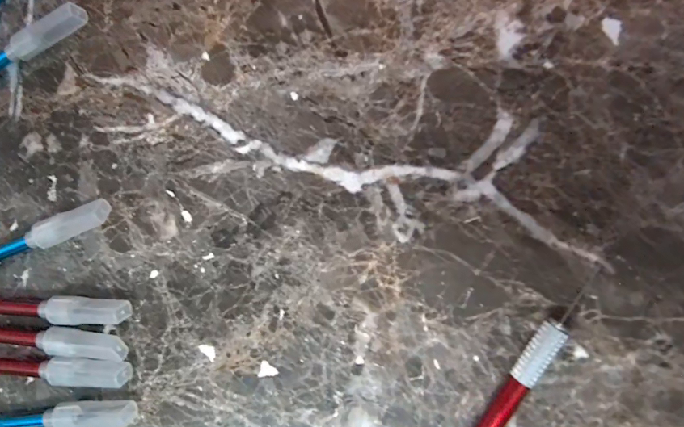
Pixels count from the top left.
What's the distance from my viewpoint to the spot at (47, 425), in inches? 9.4 in.
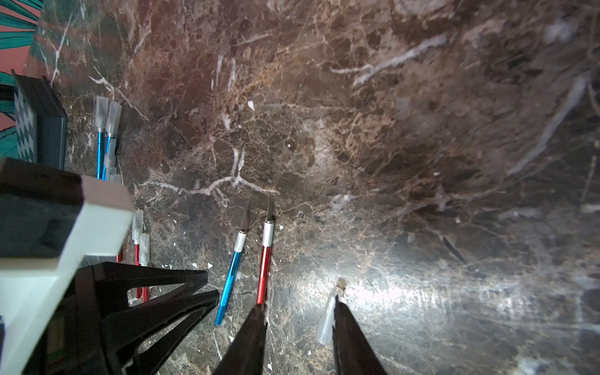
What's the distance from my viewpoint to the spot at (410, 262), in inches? 5.0 in.
